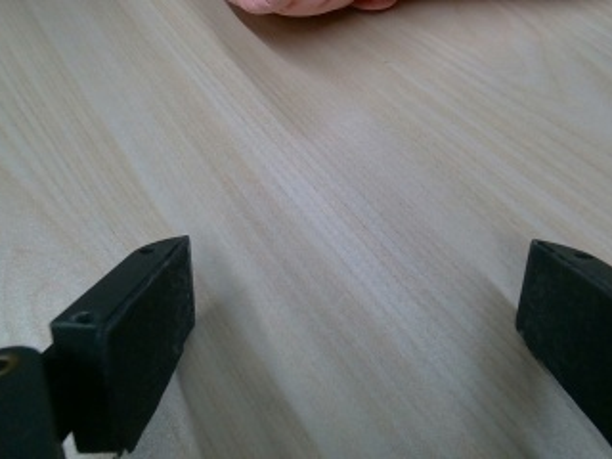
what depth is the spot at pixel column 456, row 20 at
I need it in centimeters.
15.7
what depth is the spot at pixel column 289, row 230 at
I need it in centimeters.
11.6
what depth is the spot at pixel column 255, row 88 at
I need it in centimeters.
14.2
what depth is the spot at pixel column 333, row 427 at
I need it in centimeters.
9.2
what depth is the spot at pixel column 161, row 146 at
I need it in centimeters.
13.2
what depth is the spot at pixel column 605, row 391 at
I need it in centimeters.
6.7
